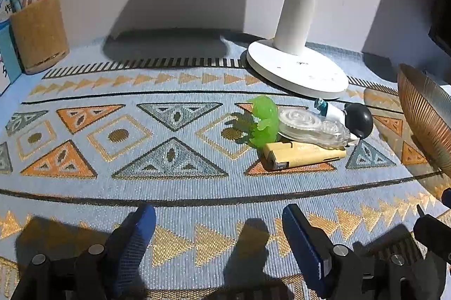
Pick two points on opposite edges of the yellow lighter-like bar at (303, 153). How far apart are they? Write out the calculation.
Actual size ≈ 1.9 cm
Edges: (302, 142), (306, 165)
Size in pixels = sqrt((306 - 302)^2 + (165 - 142)^2) = 23 px
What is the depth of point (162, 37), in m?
0.313
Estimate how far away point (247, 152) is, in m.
0.174
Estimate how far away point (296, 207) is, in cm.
10.5
